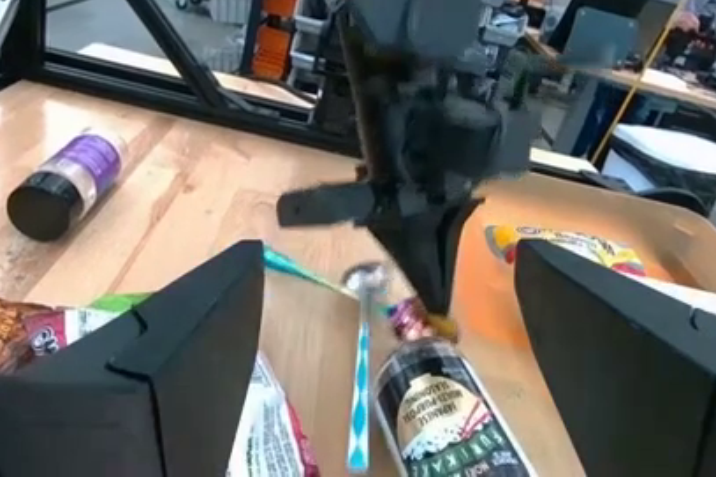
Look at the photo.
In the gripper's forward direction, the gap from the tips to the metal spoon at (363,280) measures 289 millimetres.
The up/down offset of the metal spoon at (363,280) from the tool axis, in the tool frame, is 186 millimetres down.
